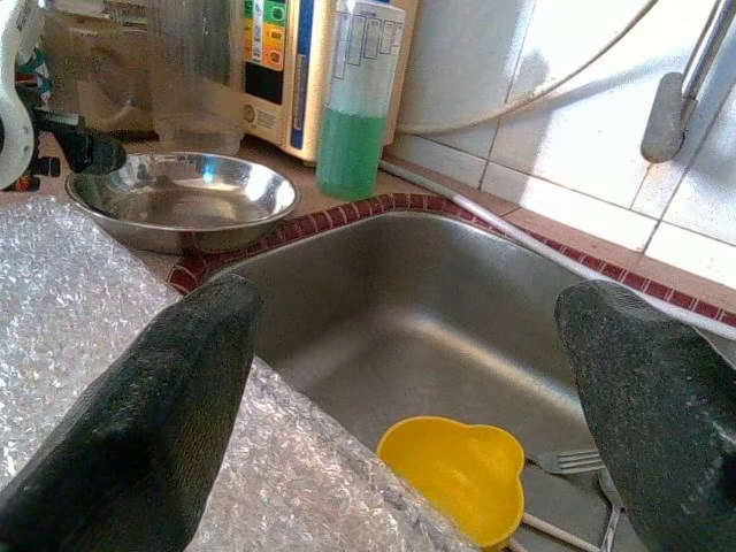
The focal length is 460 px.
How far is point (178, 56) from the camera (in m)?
0.470
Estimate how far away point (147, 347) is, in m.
0.067
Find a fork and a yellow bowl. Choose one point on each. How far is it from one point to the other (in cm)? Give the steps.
Fork: pixel (566, 462), depth ≈ 39.9 cm
Yellow bowl: pixel (464, 466), depth ≈ 35.2 cm
Difference in the image plane ≈ 10.1 cm
Depth difference = 39.9 - 35.2 = 4.7 cm
Straight-line distance = √(difference in the image plane² + depth difference²) = √(10.1² + 4.7²) = 11.1 cm
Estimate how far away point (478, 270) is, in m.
0.482
